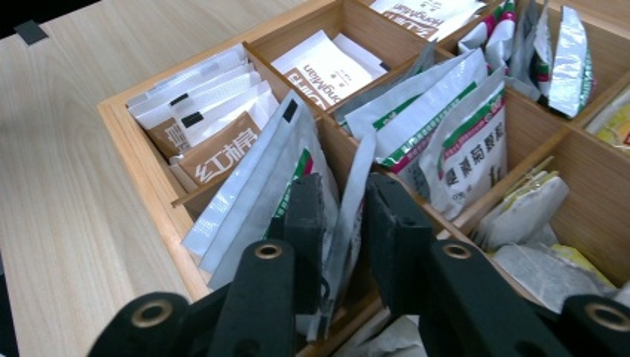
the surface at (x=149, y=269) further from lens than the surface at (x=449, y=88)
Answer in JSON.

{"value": true}

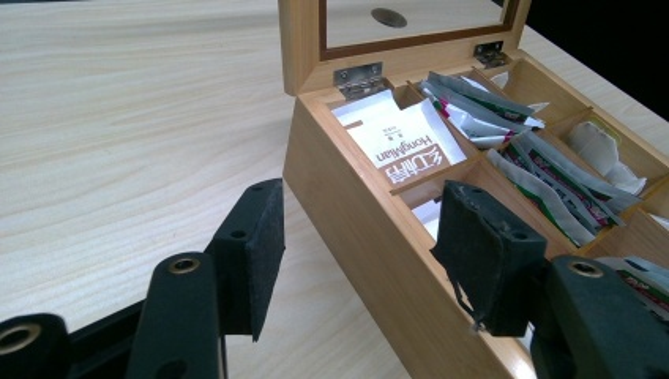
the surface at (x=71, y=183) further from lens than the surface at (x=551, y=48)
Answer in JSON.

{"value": false}

